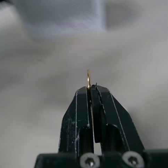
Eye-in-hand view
Seen from the camera, the surface at (52, 22) lies at a depth of 266 millimeters.
The distance from the camera to the surface at (86, 8) is 235 millimeters.
The distance from the surface at (86, 8) to the surface at (76, 109) is 219 millimeters.
The direct distance between the surface at (91, 99) and the surface at (119, 117) works out to 18 millimeters.
The depth of the surface at (109, 122) is 62 millimeters.
The camera sees the surface at (119, 117) at a depth of 65 millimeters.
